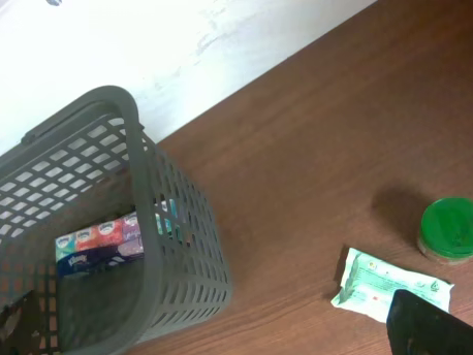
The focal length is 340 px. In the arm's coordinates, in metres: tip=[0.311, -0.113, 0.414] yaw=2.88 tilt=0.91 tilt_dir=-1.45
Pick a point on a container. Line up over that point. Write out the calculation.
Container: pixel (455, 222)
Going straight down, the gripper lands at: (353, 319)
Offset right in the picture ≈ 0.128 m
Offset up in the picture ≈ 0.099 m
Picture right, in the arm's axes = (cos(yaw), sin(yaw)) = (cos(2.88), sin(2.88)) = (-0.966, 0.259)
Picture up, in the arm's axes = (-sin(yaw), cos(yaw)) = (-0.259, -0.966)
Move = offset right · picture right + offset up · picture up = 0.128 · (-0.966, 0.259) + 0.099 · (-0.259, -0.966) = (-0.149, -0.062) m
Goal = tip + move = (0.311, -0.113) + (-0.149, -0.062) = (0.162, -0.175) m
Length of the move = √((-0.149)² + (-0.062)²) = 0.161 m
Already lined up (within 0.02 m)? 0.161 ≥ 0.02, so no
